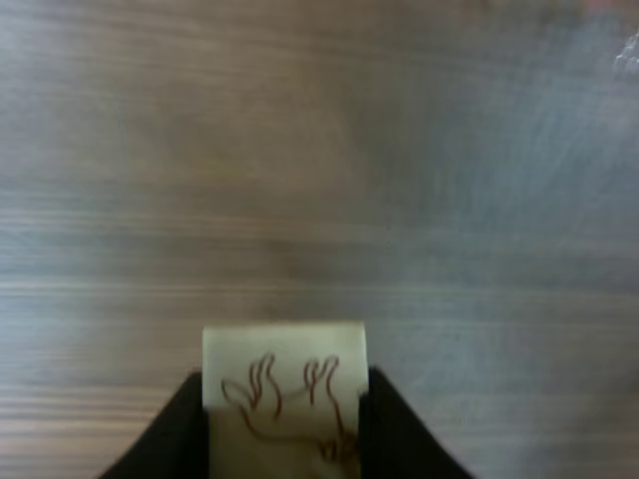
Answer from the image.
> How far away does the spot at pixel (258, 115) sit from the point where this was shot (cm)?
10.7 centimeters
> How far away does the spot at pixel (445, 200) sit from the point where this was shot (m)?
0.128 meters
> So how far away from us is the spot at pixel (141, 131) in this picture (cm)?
10.3 centimeters
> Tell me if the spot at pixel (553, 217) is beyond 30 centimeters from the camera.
Nope
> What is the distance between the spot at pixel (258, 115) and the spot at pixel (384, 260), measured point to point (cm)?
5.7 centimeters
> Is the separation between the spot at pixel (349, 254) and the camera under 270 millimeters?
Yep
